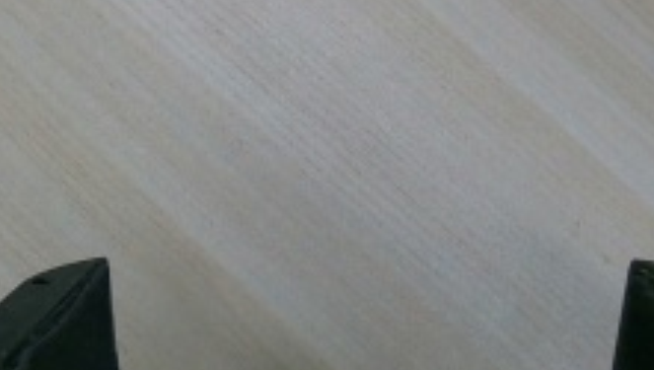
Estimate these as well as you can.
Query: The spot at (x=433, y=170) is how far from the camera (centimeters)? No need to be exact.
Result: Estimated at 15 cm.
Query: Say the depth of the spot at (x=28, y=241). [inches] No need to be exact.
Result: About 5 in from the camera.
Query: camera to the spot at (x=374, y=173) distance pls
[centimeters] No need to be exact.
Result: About 15 cm from the camera.
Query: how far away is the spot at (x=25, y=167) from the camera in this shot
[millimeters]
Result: That's 141 mm.
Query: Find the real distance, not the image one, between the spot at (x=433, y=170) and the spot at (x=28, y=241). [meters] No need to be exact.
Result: Somewhere around 0.09 m.
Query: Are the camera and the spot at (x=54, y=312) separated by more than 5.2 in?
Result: nope
